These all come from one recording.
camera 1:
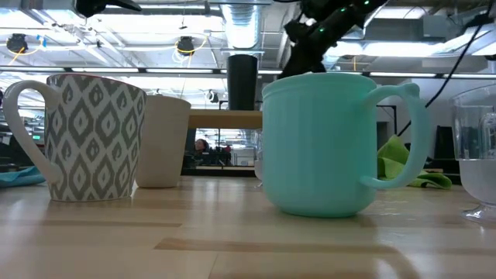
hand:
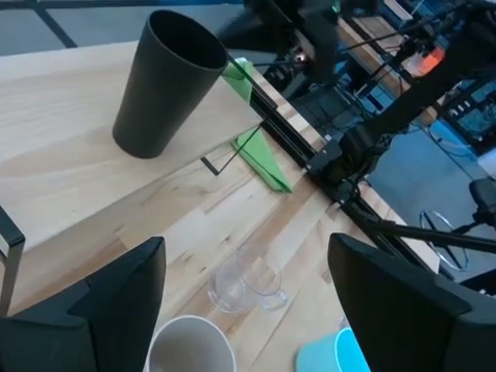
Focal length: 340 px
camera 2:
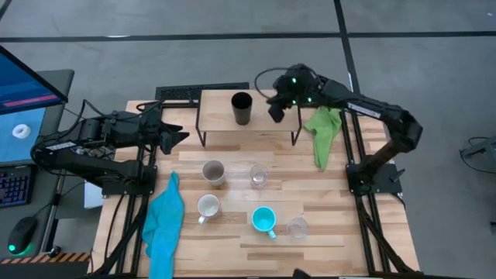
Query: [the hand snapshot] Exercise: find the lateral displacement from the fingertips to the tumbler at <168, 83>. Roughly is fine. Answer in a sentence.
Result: The left/right displacement of the tumbler at <168, 83> relative to the tool tip is 49 millimeters to the left.
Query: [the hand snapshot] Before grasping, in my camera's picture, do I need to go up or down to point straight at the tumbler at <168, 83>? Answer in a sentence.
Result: To aim directly at the tumbler at <168, 83>, the end effector must shift, in its own camera frame, up.
